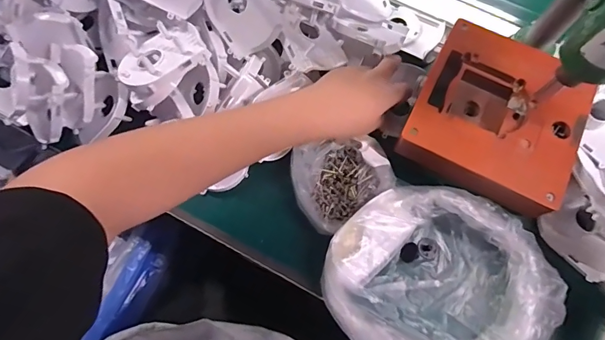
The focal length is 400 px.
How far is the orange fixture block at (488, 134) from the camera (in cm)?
40.5
